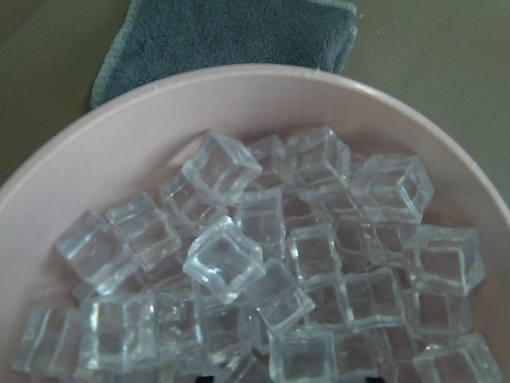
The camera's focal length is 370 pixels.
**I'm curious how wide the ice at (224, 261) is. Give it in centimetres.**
2.8 cm

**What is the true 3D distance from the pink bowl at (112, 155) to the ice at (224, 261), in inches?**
2.5 in

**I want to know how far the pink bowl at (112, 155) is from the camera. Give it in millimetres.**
127 mm

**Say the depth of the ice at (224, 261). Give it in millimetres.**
156 mm

